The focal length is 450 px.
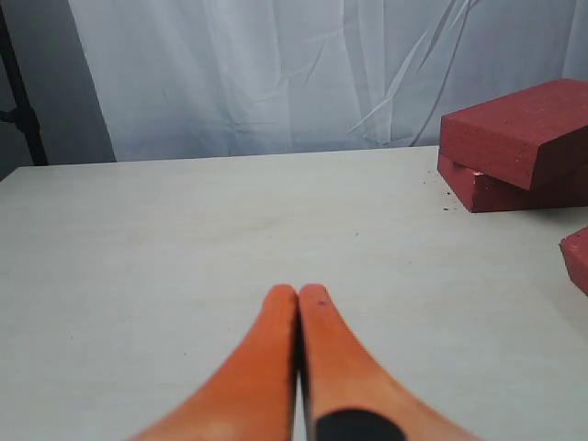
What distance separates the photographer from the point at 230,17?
2.104ft

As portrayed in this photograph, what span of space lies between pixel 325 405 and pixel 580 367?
1.123ft

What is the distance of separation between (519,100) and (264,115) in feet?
1.17

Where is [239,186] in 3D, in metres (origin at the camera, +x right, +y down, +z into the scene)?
(-0.073, -0.019, 0.611)

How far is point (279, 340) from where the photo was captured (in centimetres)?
8.7

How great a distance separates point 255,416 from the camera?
2.50 inches

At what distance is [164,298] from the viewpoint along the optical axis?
1.372ft

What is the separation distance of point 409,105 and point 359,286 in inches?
14.95

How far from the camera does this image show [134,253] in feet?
1.59

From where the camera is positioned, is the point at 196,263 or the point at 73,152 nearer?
the point at 196,263

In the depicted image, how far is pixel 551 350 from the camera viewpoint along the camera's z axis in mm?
343

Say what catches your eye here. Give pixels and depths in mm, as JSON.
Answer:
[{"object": "dark stand", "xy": [19, 101], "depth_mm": 704}, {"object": "stacked brick", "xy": [518, 133], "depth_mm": 465}]

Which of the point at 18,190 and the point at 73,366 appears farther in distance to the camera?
the point at 18,190

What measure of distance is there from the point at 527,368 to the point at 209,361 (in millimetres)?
235

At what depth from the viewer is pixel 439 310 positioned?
385 millimetres

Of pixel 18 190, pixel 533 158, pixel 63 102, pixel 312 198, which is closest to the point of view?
pixel 533 158

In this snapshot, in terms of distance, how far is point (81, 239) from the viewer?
51.4 centimetres

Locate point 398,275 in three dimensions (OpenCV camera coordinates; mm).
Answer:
(100, 71, 429)
